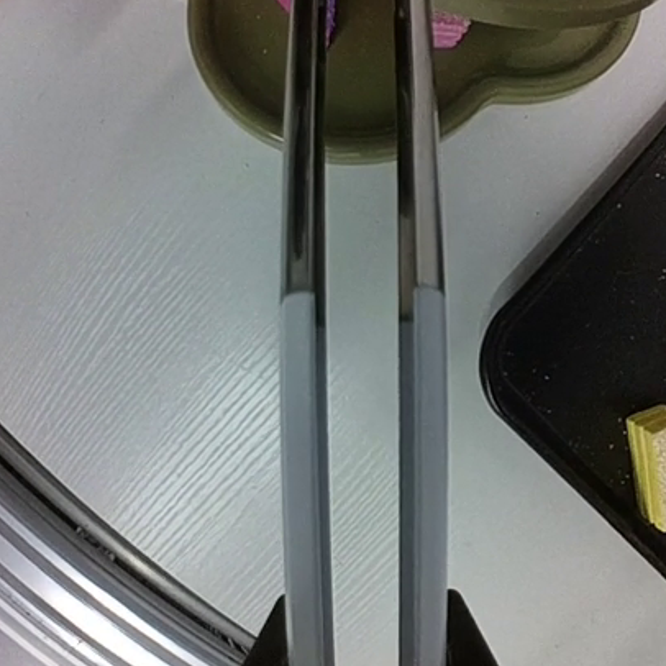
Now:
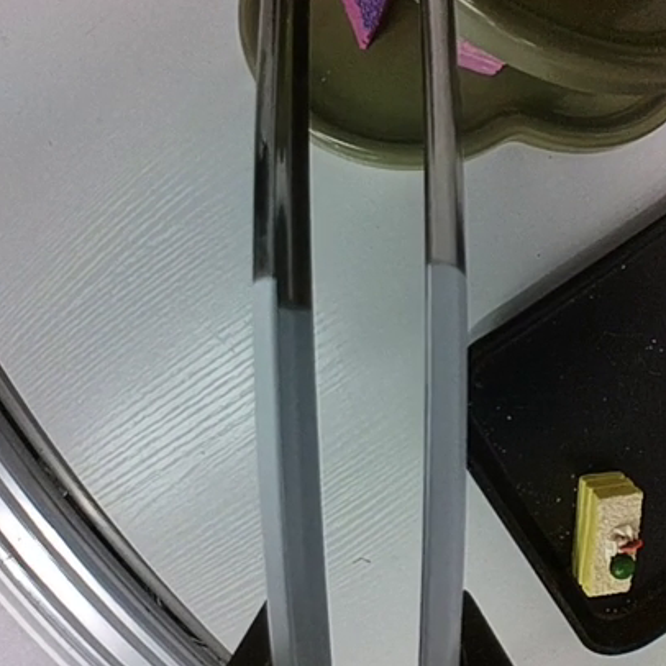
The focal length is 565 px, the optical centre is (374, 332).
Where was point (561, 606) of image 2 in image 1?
[639, 548]
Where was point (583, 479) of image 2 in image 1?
[630, 420]
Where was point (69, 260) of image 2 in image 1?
[74, 326]
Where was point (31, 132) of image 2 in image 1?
[6, 207]
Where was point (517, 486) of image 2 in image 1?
[569, 442]
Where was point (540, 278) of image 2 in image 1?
[544, 234]
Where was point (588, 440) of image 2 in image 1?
[625, 381]
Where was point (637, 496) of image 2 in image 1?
out of view
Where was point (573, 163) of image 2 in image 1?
[548, 117]
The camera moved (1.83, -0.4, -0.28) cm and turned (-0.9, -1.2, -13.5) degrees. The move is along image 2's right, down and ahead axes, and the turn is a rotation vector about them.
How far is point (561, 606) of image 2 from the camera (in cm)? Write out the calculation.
Match in image 1: (639, 548)
Lens distortion: too large to triangulate
Depth by eye: about 29.1 cm
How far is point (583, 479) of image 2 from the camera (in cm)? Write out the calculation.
Match in image 1: (630, 420)
Lens distortion: too large to triangulate
Depth by eye: about 29.8 cm
